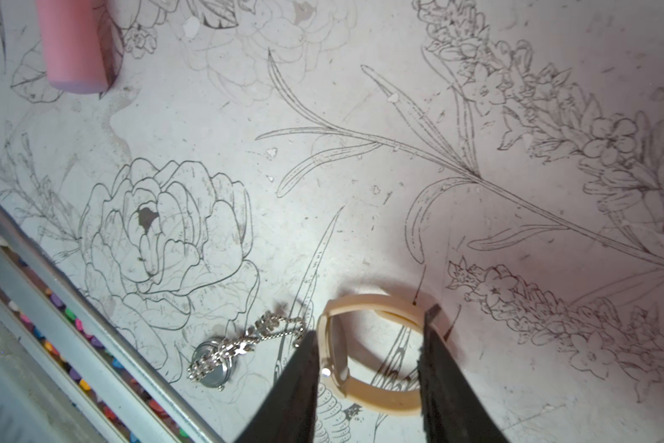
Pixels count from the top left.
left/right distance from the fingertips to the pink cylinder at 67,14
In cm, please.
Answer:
left 17.3 centimeters
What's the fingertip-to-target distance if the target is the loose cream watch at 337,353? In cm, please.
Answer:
6.2 centimeters
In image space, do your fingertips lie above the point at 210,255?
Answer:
no
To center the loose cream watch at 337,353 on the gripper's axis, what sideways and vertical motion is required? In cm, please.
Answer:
left 1.7 centimeters, down 5.0 centimeters
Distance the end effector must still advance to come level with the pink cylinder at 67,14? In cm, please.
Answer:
12.1 centimeters
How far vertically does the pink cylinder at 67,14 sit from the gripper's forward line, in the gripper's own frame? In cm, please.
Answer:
up 9.8 centimeters
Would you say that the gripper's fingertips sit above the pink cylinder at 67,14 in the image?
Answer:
no
